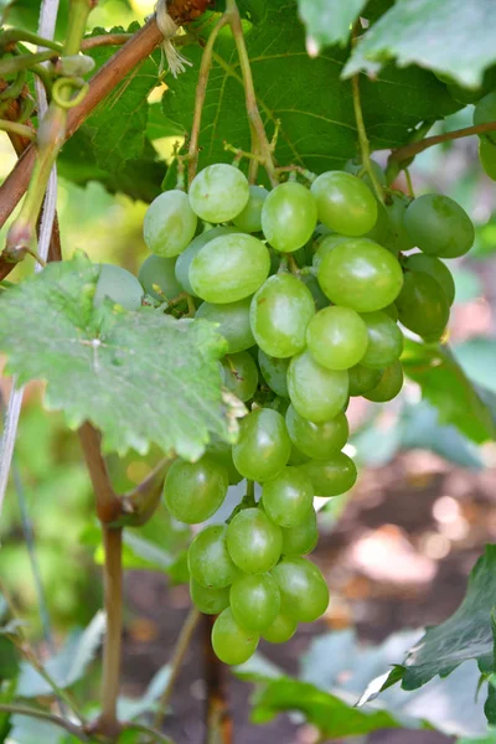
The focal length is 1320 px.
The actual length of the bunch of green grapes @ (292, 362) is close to 156 mm.
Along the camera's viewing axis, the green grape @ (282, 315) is 391 mm out.
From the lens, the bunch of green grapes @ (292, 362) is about 401 mm away.
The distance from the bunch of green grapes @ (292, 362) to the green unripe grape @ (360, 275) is 34 mm.
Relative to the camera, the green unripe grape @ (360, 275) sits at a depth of 391 mm.
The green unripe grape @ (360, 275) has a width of 21 mm.
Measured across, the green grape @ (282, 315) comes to 18 mm.
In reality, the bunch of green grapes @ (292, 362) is 84 mm wide.
